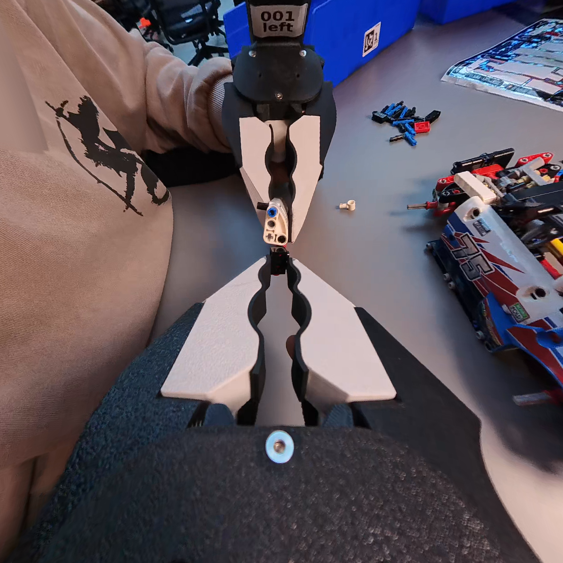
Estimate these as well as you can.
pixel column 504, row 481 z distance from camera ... 0.127 m
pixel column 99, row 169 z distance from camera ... 0.222 m
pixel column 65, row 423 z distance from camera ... 0.169 m
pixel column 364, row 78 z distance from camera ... 0.389 m
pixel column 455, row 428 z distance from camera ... 0.056 m
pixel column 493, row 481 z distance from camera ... 0.128 m
